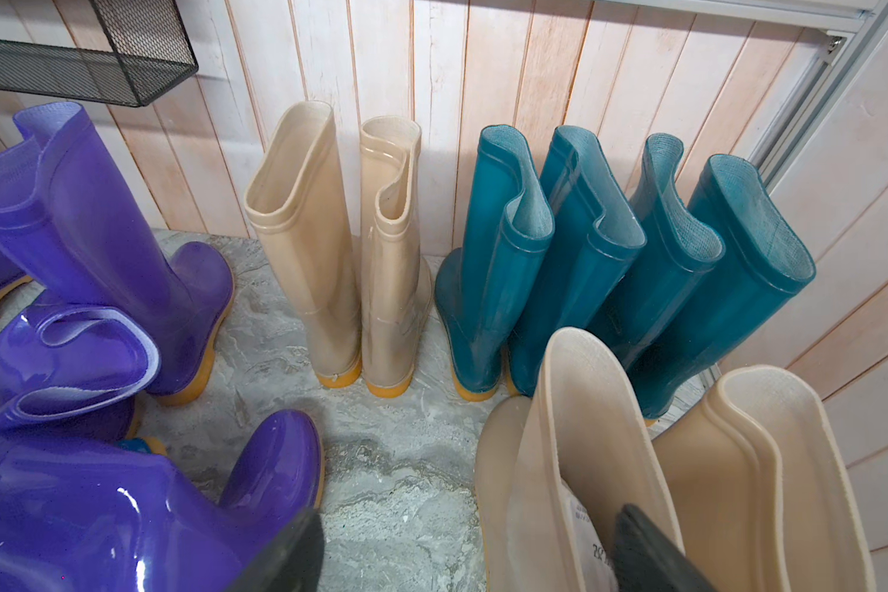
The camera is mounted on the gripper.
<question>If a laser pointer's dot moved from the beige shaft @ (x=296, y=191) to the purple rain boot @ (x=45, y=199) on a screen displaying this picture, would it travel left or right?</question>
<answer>left</answer>
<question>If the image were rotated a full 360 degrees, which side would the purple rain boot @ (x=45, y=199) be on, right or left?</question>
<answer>left</answer>
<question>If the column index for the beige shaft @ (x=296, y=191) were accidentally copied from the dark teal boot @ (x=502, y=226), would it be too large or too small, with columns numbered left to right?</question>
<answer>too large</answer>
